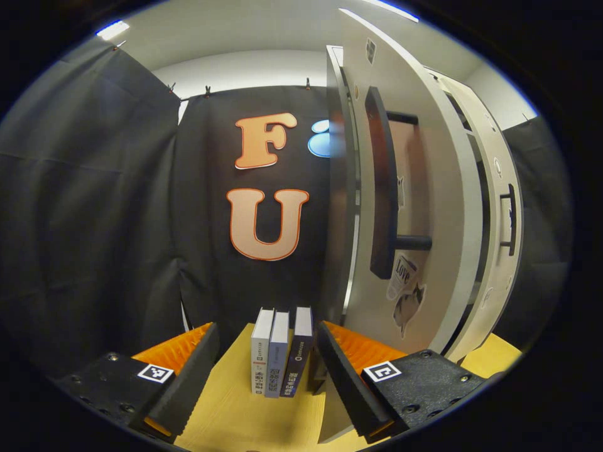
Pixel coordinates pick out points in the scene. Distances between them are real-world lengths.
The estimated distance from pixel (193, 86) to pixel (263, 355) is 153 cm.
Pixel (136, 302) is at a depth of 48 cm.
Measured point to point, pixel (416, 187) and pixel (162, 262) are 82 cm apart.
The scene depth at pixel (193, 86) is 84 cm.
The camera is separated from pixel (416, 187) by 16 cm.
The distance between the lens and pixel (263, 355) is 33 cm.
